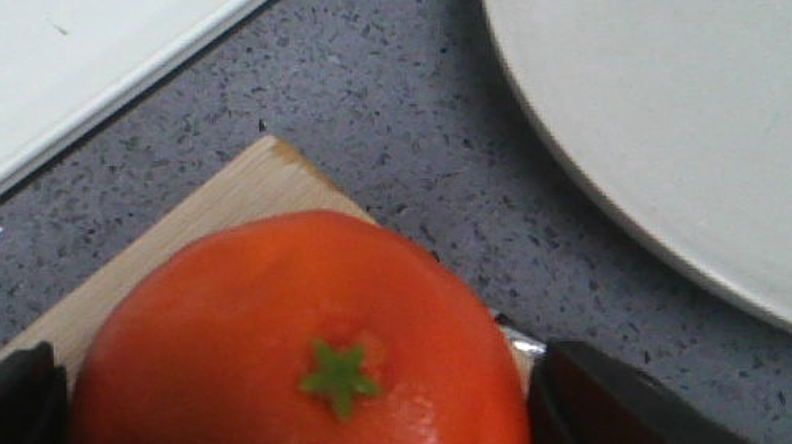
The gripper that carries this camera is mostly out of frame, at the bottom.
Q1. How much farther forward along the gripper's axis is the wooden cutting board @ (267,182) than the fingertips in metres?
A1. 0.063

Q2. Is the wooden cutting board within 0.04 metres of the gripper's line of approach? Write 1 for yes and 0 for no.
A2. 1

